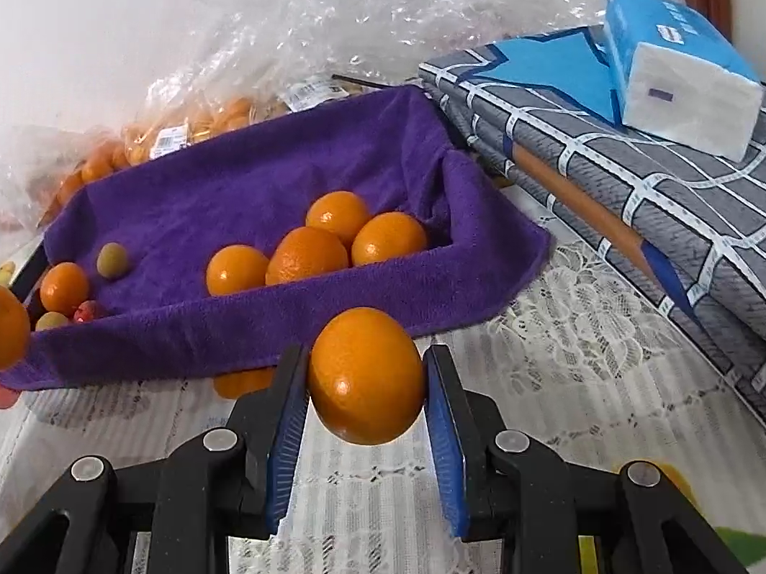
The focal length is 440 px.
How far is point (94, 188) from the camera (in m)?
0.37
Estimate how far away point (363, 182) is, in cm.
29.1
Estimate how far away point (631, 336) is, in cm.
15.5
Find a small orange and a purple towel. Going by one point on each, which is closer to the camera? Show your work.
Small orange: at (387, 237), depth ≈ 19.7 cm
Purple towel: at (248, 185), depth ≈ 33.7 cm
Comparison: 19.7 < 33.7
Answer: small orange
